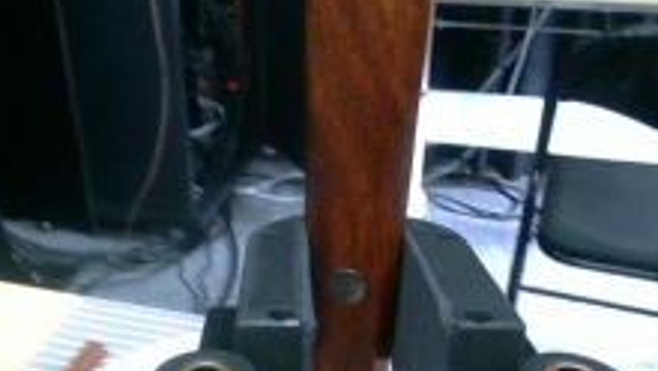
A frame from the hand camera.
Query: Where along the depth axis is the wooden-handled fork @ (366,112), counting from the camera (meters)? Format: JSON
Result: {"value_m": 0.084}
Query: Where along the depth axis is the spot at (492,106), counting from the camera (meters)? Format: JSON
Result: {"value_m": 1.819}
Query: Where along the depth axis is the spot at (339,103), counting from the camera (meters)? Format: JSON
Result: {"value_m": 0.083}
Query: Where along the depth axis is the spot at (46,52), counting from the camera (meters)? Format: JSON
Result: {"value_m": 1.516}
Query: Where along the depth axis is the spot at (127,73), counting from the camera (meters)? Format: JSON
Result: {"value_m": 1.513}
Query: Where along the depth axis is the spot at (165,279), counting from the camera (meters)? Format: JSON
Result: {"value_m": 1.662}
